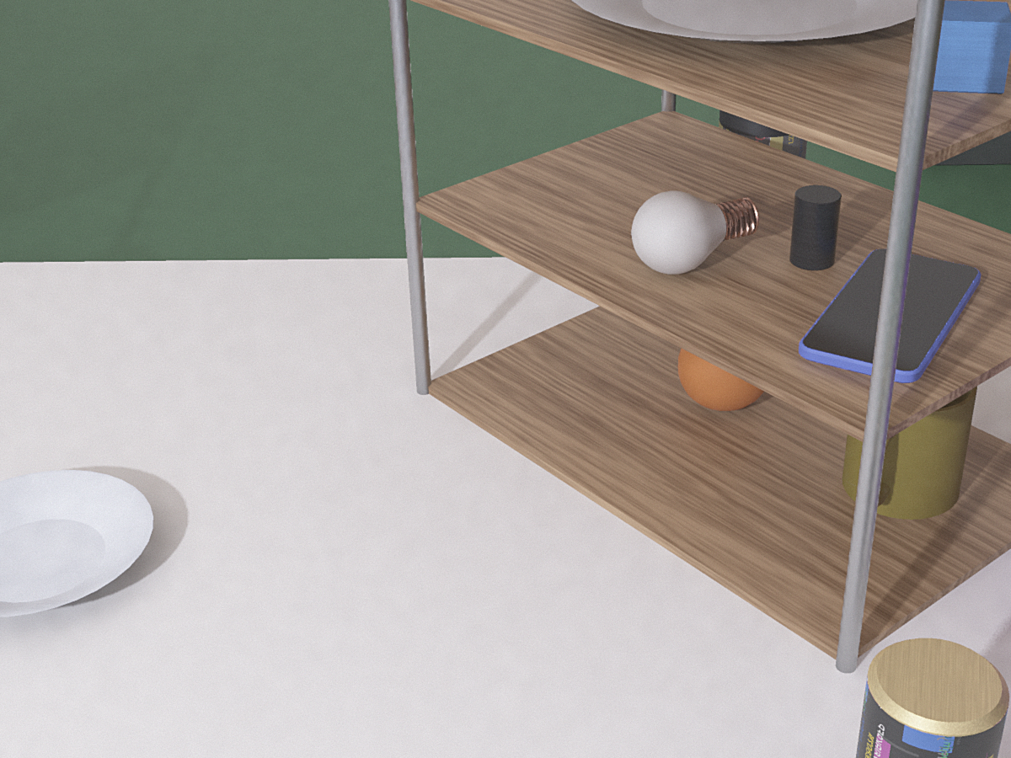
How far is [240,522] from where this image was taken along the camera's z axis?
1011 millimetres

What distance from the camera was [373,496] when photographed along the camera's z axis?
103.3 cm

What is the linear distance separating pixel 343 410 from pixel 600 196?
265 mm

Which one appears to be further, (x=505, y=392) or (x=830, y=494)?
(x=505, y=392)

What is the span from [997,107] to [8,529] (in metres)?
0.705

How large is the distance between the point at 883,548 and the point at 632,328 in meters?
0.338

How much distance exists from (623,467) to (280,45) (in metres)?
3.832

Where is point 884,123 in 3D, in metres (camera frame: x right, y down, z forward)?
(0.197, -0.133, 0.742)

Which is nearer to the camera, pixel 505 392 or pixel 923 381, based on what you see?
pixel 923 381

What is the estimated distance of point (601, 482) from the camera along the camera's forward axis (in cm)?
102.8

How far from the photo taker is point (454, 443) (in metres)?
1.088

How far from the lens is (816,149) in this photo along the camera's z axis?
3747 millimetres

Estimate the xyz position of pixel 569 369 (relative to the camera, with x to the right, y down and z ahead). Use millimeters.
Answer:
(52, -8, 1163)

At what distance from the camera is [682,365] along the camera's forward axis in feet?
3.560

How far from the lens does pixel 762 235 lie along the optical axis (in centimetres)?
99.9

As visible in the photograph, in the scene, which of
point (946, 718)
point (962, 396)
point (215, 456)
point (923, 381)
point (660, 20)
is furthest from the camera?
point (215, 456)

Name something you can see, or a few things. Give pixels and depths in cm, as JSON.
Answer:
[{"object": "cylinder", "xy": [815, 227], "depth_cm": 93.4}, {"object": "bulb", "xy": [687, 229], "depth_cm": 91.7}]

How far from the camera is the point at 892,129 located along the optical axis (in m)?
0.735
